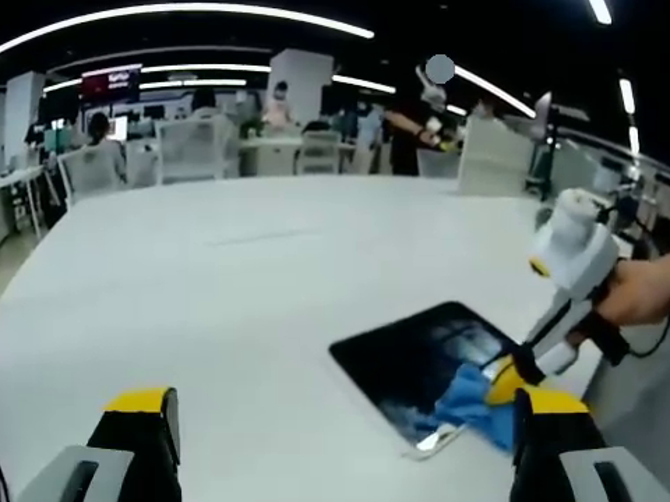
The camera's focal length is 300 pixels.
camera distance difference pixel (x=378, y=261) vs pixel (x=399, y=393)	279 mm
pixel (x=224, y=181) depth	1066 mm
lens-to-pixel (x=577, y=343) distance	171 mm
pixel (x=187, y=264) / pixel (x=103, y=247) distance	236 mm
lens-to-pixel (x=187, y=264) distance	463 mm
pixel (x=345, y=386) depth	269 mm
pixel (x=103, y=247) distance to camera	484 mm
